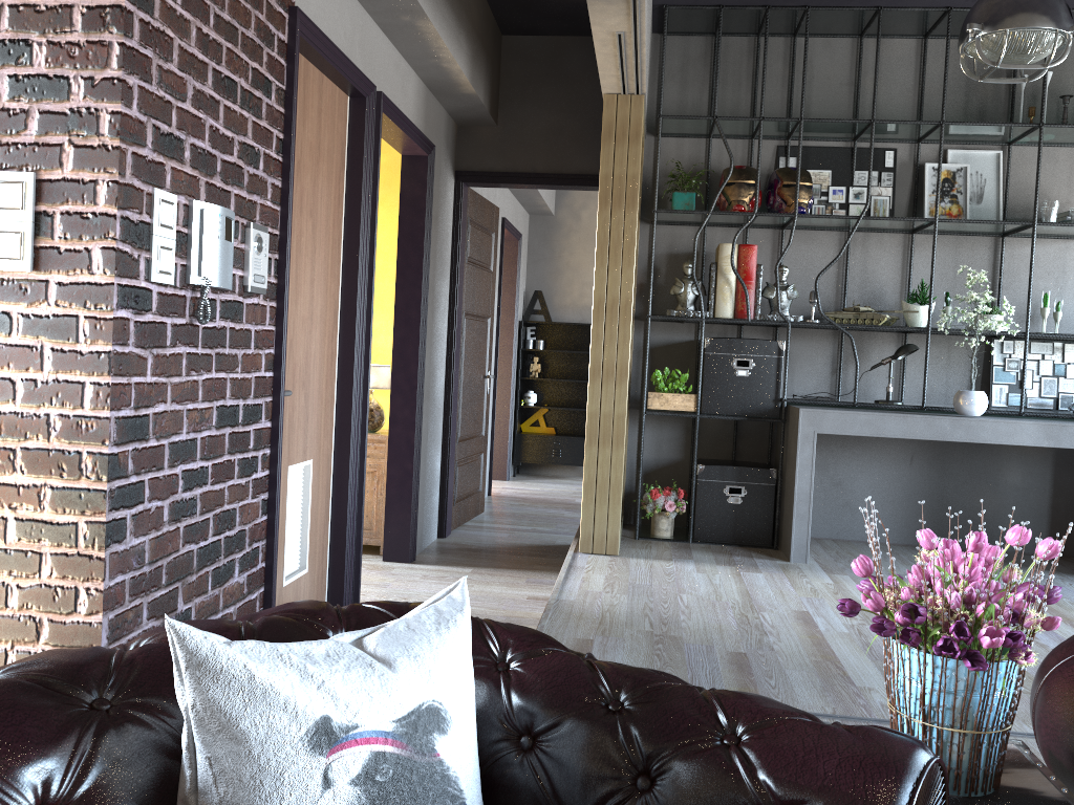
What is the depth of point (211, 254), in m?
2.88
